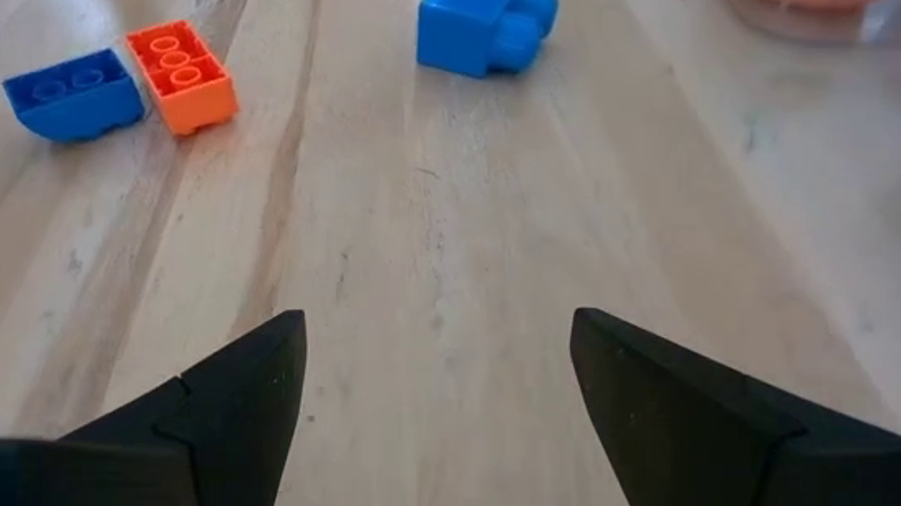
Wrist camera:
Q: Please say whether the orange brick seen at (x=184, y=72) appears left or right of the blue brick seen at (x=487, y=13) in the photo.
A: Left
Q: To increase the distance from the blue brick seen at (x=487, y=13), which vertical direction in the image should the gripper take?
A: Down
